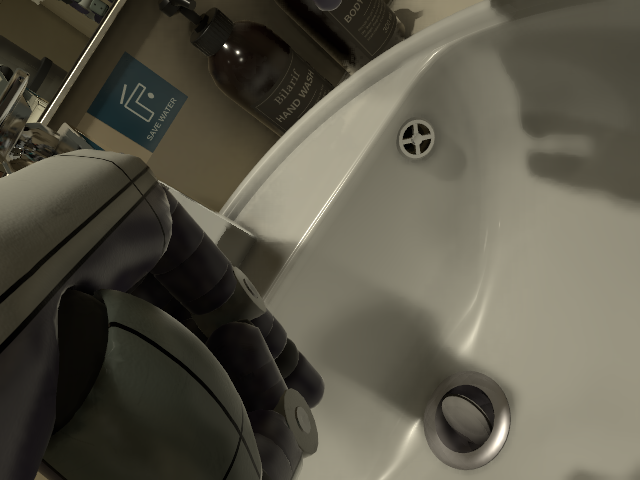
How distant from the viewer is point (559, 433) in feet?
1.001

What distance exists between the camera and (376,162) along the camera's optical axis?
339 millimetres

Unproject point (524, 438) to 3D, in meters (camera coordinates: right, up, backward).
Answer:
(0.120, -0.116, -0.319)

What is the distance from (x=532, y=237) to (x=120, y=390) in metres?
0.323

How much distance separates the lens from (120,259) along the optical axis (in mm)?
97

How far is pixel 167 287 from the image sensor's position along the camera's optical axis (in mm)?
139

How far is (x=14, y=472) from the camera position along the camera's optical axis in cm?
6.2

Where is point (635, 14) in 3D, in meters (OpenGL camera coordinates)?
(0.145, 0.104, -0.250)

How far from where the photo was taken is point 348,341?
371mm

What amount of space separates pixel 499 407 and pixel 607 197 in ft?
0.462

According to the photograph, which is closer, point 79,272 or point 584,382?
point 79,272

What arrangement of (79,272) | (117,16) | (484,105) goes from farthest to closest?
(117,16), (484,105), (79,272)

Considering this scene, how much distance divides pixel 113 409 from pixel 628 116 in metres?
0.301

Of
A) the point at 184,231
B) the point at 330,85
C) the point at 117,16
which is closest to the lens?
the point at 184,231

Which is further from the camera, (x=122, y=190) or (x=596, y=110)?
(x=596, y=110)

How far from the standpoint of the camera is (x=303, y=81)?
0.438 meters

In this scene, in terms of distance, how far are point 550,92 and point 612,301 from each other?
0.409 ft

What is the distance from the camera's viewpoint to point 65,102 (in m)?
0.413

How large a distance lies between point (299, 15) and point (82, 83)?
179 mm

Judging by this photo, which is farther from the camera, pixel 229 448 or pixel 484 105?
pixel 484 105

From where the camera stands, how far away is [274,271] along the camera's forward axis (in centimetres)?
34.1

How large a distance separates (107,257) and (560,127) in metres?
0.300

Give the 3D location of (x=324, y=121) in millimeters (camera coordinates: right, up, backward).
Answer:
(3, 83, -379)
